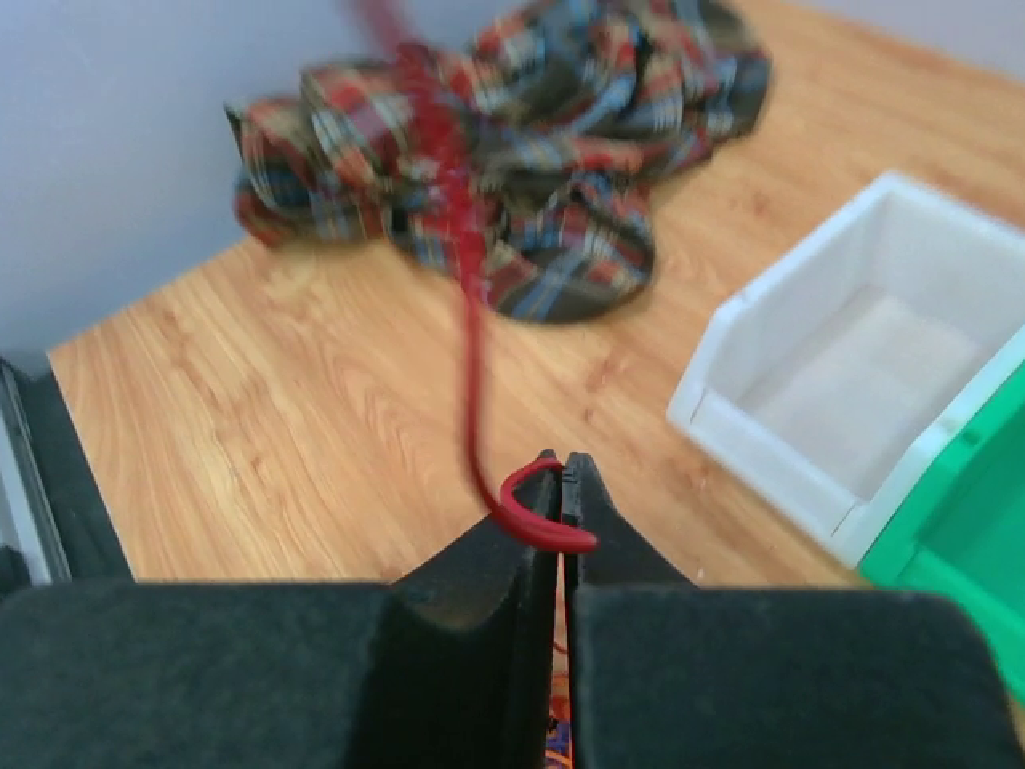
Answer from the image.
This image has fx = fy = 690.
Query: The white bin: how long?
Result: Around 186mm
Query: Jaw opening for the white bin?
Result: Around 119mm
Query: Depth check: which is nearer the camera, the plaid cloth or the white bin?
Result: The white bin
